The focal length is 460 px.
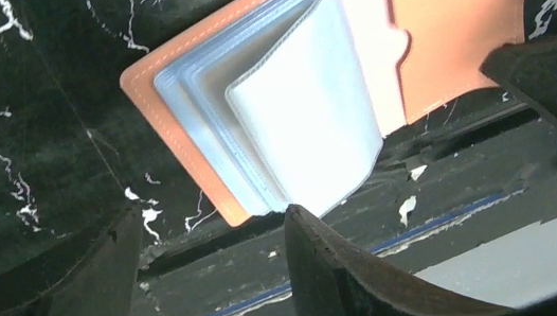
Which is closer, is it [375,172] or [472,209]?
[375,172]

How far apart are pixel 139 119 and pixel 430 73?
0.130 meters

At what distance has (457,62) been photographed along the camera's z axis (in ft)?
0.712

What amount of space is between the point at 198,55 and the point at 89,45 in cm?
3.8

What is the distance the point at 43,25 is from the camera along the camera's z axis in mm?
138

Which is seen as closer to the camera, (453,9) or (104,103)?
(104,103)

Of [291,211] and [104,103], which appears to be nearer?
[291,211]

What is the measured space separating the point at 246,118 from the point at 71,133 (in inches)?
2.65

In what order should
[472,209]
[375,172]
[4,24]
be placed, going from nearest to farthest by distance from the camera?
[4,24]
[375,172]
[472,209]

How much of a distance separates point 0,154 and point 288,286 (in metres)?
0.203

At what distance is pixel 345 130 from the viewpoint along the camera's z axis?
0.661 ft

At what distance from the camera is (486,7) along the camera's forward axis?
0.658 feet

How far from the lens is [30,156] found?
16.6 cm

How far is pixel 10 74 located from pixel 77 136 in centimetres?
3.5

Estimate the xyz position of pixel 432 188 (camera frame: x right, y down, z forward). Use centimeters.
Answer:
(9.4, 1.9, 29.6)

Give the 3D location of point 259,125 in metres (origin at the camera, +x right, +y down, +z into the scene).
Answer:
(-0.008, -0.012, 0.177)

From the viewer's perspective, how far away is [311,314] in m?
0.106

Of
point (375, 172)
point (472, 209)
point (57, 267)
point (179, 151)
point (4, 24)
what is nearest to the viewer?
point (57, 267)

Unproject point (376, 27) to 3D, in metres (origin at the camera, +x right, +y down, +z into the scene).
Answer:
(0.038, -0.052, 0.187)

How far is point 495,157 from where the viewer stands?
0.980 ft

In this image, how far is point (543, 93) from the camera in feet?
0.687

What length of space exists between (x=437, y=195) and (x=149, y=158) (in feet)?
0.633

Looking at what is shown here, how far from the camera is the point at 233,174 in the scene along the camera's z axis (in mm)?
205
